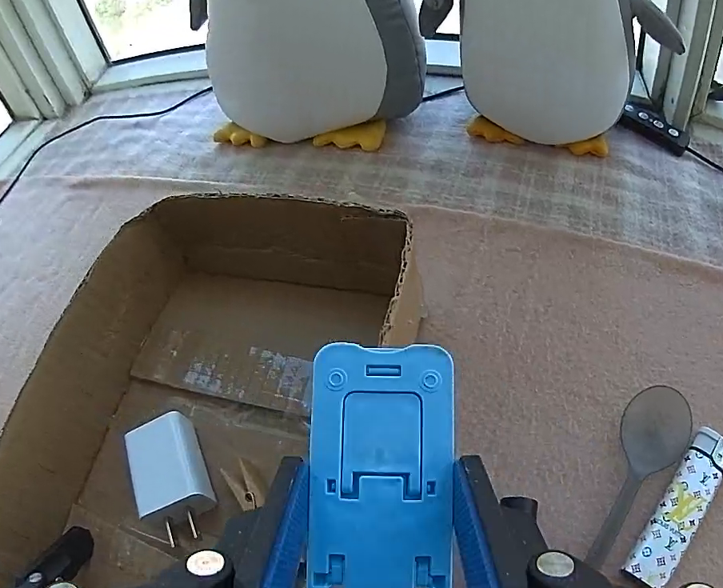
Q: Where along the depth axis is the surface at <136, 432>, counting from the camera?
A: roughly 8.6 inches
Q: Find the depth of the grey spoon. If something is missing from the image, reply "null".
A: roughly 7.4 inches
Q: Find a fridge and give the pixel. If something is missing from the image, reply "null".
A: null
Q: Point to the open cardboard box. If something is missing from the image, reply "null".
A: <73, 340>
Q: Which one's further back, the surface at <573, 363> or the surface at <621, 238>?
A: the surface at <621, 238>
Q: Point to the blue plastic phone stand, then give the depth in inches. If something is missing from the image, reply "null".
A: <381, 492>, 4.2 inches
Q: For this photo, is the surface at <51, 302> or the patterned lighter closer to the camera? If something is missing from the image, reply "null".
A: the patterned lighter
